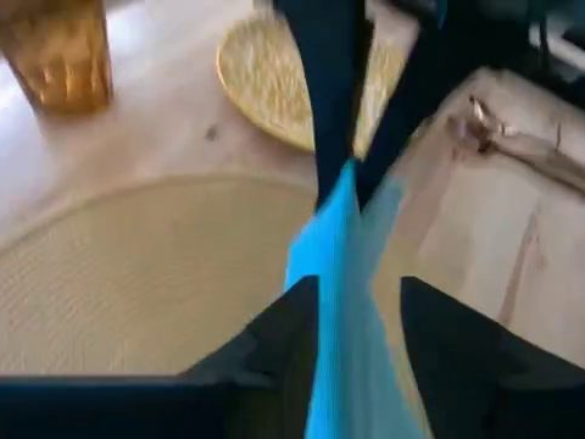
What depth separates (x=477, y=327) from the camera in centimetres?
7.0

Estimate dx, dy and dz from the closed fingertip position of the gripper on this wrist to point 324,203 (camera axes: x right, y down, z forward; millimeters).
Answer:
(-7, -26, 33)

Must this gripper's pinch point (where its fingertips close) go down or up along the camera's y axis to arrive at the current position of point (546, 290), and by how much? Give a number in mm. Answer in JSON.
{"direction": "down", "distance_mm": 41}

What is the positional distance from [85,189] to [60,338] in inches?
4.29

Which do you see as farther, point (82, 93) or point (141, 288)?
point (82, 93)

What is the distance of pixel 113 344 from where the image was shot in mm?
238

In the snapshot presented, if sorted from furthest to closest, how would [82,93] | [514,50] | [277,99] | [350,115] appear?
1. [277,99]
2. [82,93]
3. [350,115]
4. [514,50]

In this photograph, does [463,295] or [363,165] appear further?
[463,295]

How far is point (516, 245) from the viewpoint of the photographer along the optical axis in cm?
34.3

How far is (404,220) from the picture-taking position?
13.13 inches

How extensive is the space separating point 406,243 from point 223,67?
0.234 metres

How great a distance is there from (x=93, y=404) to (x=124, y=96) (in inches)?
14.34

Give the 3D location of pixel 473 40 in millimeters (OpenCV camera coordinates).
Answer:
(47, -46, 98)

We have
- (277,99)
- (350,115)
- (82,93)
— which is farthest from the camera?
(277,99)

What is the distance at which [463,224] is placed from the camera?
1.129 feet

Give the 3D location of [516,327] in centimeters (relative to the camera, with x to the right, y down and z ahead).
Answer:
(17.3, 8.3, 29.0)

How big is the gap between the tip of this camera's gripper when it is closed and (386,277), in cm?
19.8

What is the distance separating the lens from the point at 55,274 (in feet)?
0.839

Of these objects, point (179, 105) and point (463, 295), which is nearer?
point (463, 295)

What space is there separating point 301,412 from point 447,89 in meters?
0.090

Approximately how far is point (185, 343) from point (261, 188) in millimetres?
135

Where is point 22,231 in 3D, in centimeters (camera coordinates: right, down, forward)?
(-17.5, 0.8, 26.9)

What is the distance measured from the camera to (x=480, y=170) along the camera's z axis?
1.294 feet

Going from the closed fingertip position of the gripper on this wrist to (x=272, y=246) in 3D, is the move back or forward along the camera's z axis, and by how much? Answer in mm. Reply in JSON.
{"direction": "forward", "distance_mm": 186}

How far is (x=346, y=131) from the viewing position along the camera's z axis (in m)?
0.126

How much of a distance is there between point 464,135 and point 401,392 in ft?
0.965

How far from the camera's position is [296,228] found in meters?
0.308
